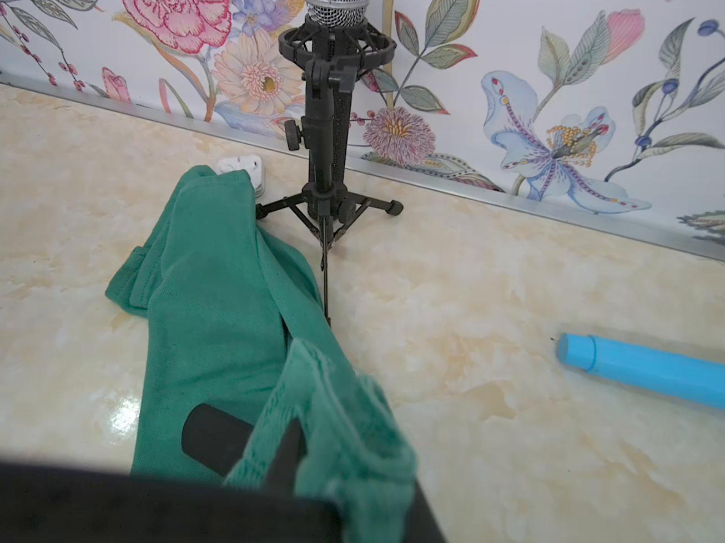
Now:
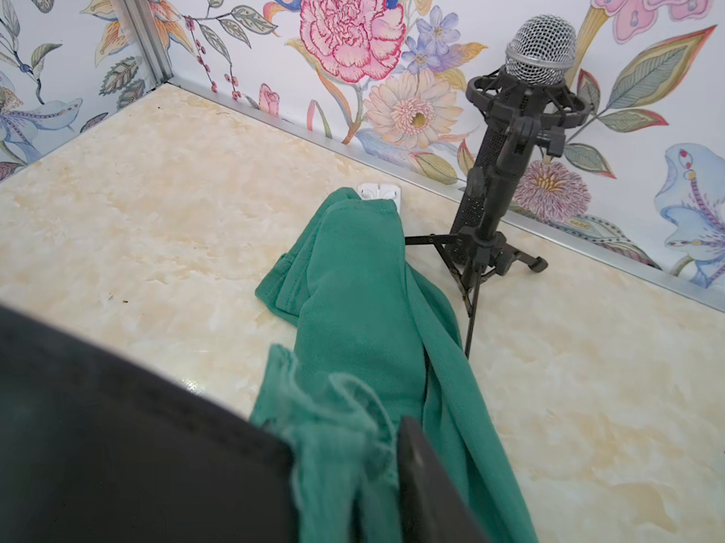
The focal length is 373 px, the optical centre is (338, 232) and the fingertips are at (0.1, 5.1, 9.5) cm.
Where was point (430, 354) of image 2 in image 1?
[284, 315]
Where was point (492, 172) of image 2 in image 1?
[304, 122]
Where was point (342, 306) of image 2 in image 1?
[194, 289]
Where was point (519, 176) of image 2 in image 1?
[329, 121]
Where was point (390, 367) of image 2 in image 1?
[248, 337]
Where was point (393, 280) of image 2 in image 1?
[248, 251]
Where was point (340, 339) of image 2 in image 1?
[193, 322]
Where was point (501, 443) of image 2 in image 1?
[361, 383]
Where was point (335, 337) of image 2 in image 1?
[188, 321]
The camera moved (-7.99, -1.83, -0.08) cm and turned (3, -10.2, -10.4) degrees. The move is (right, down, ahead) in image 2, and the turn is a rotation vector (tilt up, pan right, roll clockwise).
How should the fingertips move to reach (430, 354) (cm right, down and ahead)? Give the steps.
Match in image 1: (284, 315)
Lens distortion: small
With the camera's turn undone = (284, 315) rotated by (-3, 10.2, 10.4) degrees = (334, 329)
Shift in x = 334 - 430 = -96 px
Pixels from centre = 334 - 338 = -4 px
Depth = (focal length · move right - pixels from centre · move ahead) / shift = (373 · (-7.99) - (-4) · (-0.08)) / (-96) = (-2980.27 - 0.32) / (-96) = -2980.59 / (-96) = 31.0 cm
Right of the camera ≈ 7.7 cm
Down from the camera ≈ 9.5 cm
From the fingertips = (right, down, depth) - fingertips = (7.7, 9.5, 31.0) - (0.1, 5.1, 9.5) = (7.6, 4.4, 21.5) cm
Would closing now pinch that exact spot? no
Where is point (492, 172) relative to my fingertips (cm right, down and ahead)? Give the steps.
Match in image 1: (304, 122)
Lens distortion: small
With the camera's turn undone = (304, 122) rotated by (-3, 10.2, 10.4) degrees = (389, 144)
Shift in x = 389 - 492 = -103 px
Pixels from centre = 389 - 338 = 51 px
Depth = (focal length · move right - pixels from centre · move ahead) / shift = (373 · (-7.99) - 51 · (-0.08)) / (-103) = (-2980.27 - (-4.08)) / (-103) = -2976.19 / (-103) = 28.9 cm
Right of the camera ≈ 11.9 cm
Down from the camera ≈ -4.3 cm
From the fingertips = (right, down, depth) - fingertips = (11.9, -4.3, 28.9) - (0.1, 5.1, 9.5) = (11.8, -9.4, 19.4) cm
Would closing now pinch that exact spot? no
